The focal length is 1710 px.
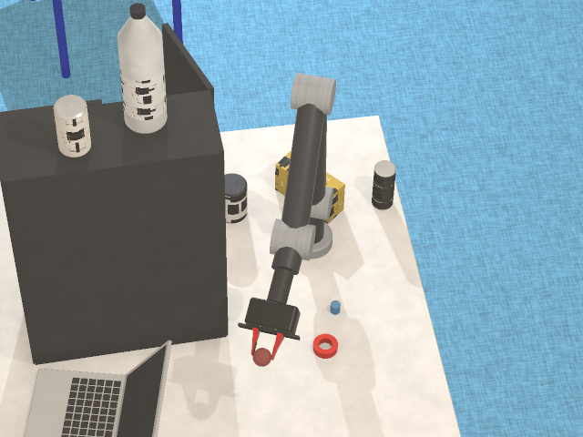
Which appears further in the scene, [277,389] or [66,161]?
[277,389]

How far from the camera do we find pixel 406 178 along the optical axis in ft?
17.116

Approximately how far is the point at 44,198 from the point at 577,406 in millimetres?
1871

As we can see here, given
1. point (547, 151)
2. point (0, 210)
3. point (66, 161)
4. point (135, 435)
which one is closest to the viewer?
point (66, 161)

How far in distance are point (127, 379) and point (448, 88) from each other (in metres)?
1.974

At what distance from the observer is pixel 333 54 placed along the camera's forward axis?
18.202 ft

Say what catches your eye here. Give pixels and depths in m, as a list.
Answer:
- bottle [142, 72]: 3.361 m

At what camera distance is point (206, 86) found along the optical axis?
358.6 cm

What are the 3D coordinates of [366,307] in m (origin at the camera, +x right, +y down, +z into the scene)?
(0.177, 0.210, 4.033)

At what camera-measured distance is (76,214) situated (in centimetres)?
353.2

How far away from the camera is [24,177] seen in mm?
3420

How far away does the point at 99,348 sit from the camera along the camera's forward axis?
3.912 meters

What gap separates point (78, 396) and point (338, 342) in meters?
0.610

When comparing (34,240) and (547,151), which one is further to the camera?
(547,151)

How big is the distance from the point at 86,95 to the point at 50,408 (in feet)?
5.871

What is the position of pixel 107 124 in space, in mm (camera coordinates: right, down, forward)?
(-379, -194, 3515)

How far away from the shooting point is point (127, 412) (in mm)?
3780

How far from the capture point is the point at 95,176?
3.451m
